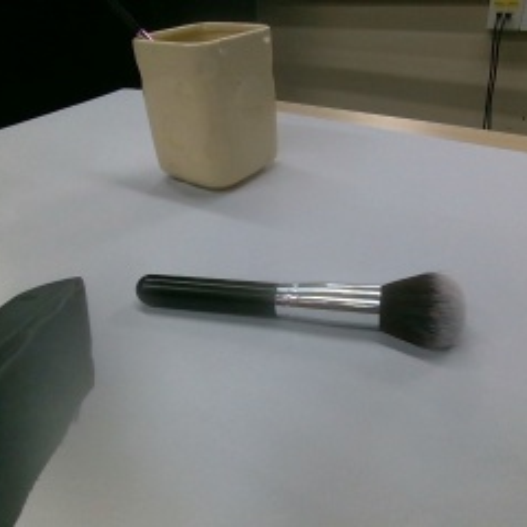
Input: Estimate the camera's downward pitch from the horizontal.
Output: 34°
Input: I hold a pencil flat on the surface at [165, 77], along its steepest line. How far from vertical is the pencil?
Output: 3°
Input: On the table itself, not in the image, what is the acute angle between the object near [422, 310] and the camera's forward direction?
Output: 70°
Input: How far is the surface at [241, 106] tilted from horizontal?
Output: 90°
